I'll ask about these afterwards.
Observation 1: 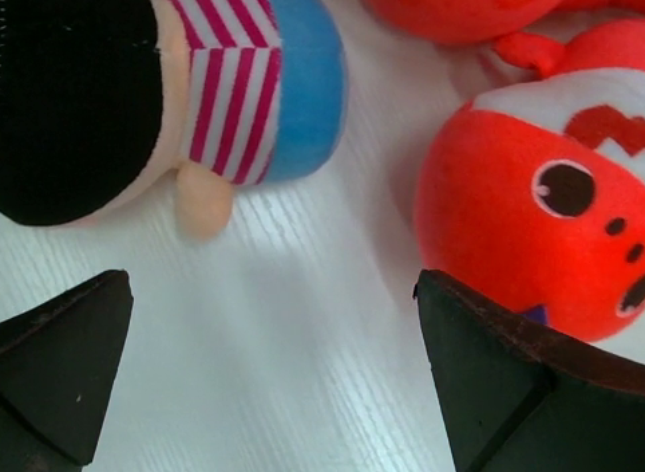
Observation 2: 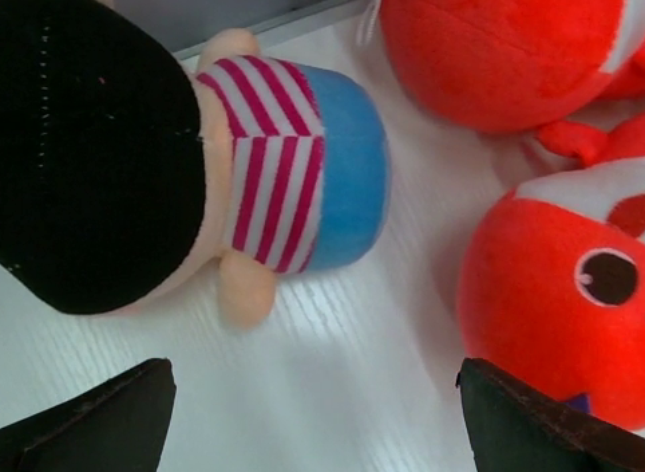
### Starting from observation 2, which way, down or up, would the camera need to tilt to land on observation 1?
down

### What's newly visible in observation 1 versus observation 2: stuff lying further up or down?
down

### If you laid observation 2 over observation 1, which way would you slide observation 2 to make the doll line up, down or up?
up

